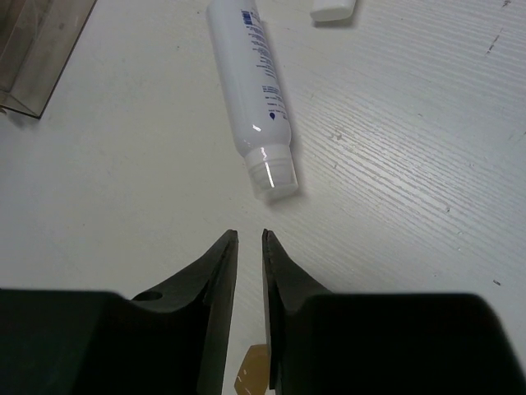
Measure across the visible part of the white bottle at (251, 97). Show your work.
Actual span ≈ 4.2 cm
Endpoints: (226, 104), (280, 90)
Span in the image = √((280 - 226)² + (104 - 90)²) = 56 px
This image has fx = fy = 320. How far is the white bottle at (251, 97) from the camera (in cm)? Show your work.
Depth = focal length × actual span / span in the image = 320 × 4.2 / 56 = 24.0 cm
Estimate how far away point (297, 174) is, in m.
0.253
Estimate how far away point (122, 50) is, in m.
0.344
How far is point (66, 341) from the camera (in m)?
0.031
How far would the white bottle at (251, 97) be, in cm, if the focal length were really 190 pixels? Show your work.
Depth = focal length × actual span / span in the image = 190 × 4.2 / 56 = 14.2 cm
